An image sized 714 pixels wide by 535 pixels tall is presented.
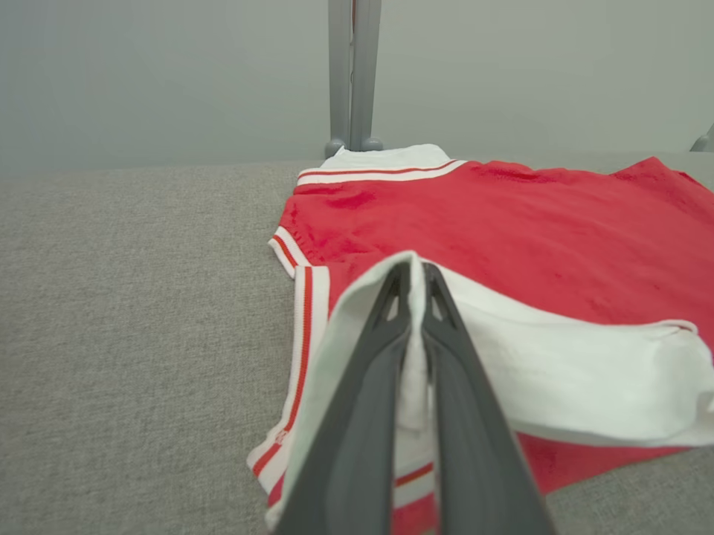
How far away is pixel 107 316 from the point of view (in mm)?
199

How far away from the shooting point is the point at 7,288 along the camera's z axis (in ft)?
0.696

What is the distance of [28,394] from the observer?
0.169 m

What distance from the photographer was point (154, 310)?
20.2 cm

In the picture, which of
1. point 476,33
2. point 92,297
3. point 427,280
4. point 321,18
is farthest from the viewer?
point 476,33

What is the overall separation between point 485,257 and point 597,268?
0.081m

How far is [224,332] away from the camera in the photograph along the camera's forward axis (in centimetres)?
19.2

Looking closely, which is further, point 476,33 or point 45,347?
point 476,33

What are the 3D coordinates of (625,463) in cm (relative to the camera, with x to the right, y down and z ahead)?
(11.9, 8.8, 14.8)

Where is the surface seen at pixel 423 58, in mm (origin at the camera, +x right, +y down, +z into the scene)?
(109, -346, 574)

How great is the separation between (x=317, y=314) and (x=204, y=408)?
0.208 ft

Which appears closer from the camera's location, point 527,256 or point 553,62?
point 527,256

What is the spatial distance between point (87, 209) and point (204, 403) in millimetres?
185

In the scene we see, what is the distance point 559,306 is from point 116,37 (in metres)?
0.603

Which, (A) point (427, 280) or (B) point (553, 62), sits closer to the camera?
(A) point (427, 280)

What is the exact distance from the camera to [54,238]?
0.243 metres

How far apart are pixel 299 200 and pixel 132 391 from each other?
5.96 inches

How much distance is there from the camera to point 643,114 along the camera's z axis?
748mm

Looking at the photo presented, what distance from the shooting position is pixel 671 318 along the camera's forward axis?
196mm

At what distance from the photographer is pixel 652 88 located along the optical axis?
2.308ft

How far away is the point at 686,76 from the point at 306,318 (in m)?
1.033

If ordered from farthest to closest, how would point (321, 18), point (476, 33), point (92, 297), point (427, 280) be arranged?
1. point (476, 33)
2. point (321, 18)
3. point (92, 297)
4. point (427, 280)

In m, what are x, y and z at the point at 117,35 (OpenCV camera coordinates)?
(-0.307, -0.299, 0.480)
